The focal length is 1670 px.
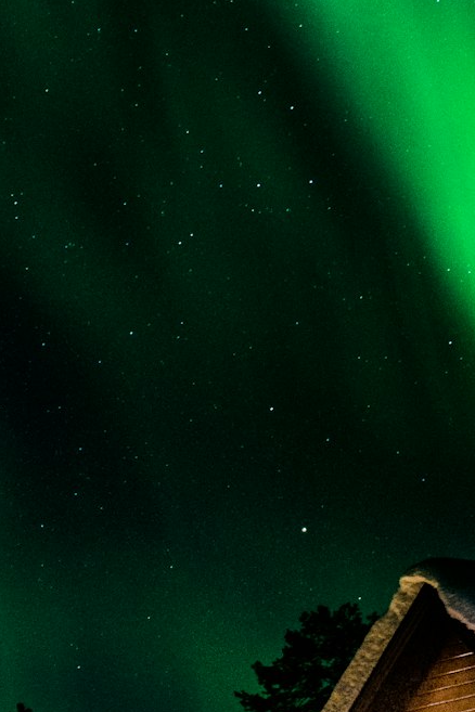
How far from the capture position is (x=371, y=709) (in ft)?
56.3

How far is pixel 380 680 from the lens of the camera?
55.4ft

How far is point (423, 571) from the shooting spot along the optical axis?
625 inches

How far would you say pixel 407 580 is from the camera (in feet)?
52.8

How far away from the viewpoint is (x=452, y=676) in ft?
54.1
